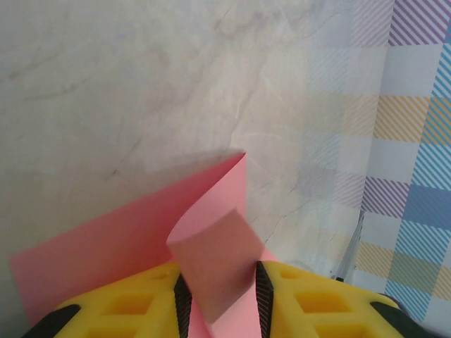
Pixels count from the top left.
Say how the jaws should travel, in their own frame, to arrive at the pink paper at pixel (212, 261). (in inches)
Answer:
0.1 in left, 0.2 in up, 0.0 in forward.
